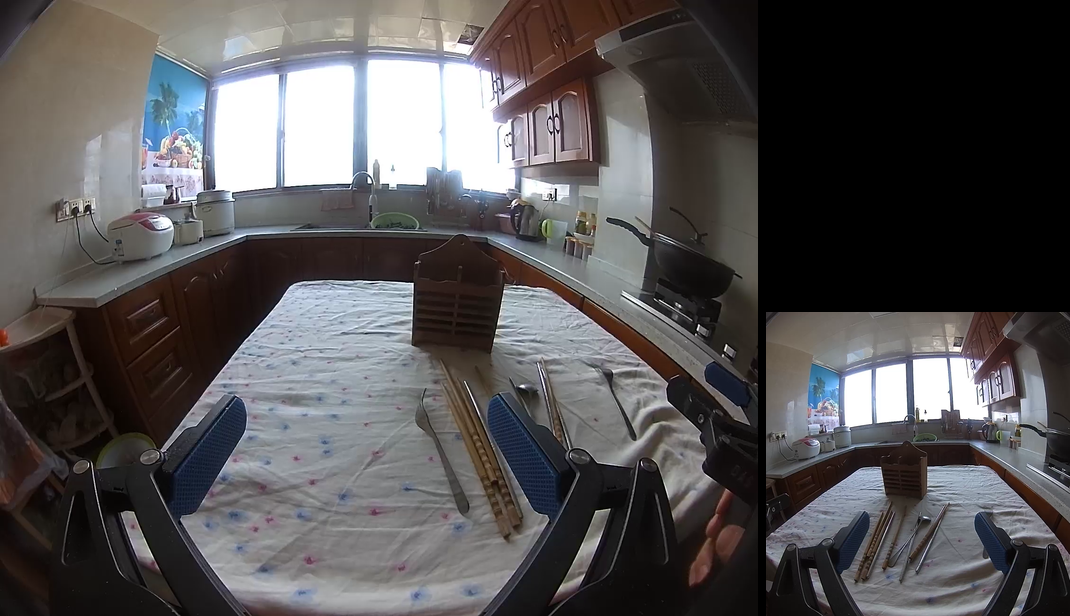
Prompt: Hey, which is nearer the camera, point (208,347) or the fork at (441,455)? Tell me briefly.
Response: That would be the fork at (441,455).

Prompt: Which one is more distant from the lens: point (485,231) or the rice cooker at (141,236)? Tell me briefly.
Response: It's point (485,231).

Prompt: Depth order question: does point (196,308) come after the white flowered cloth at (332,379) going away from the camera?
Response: Yes

